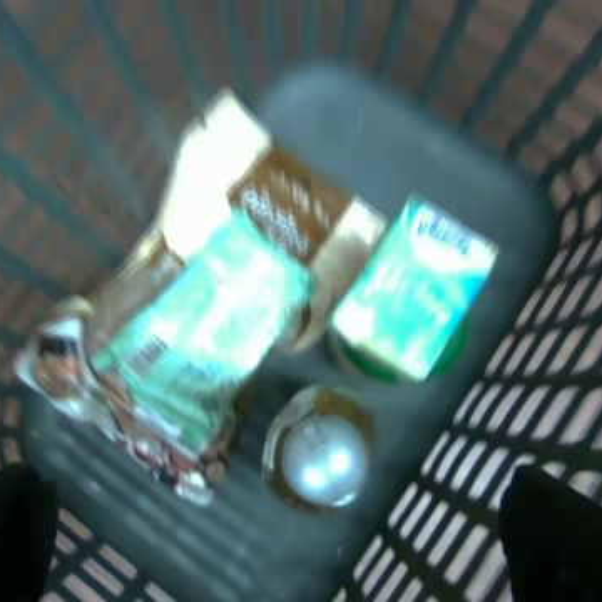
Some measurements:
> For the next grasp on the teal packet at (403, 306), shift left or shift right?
right
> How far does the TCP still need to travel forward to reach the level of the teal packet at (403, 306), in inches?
6.2
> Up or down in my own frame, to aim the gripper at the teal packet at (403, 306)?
down
